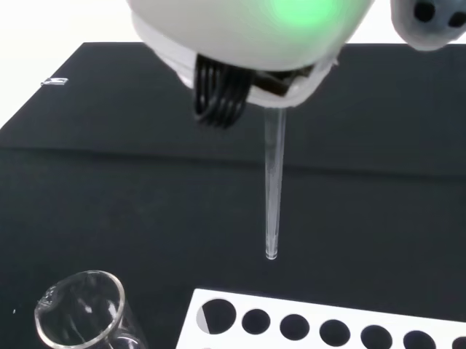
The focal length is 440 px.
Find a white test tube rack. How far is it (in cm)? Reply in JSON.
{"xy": [314, 321], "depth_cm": 33.3}
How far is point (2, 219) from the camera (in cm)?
56.4
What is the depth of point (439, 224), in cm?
49.6
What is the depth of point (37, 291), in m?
0.48
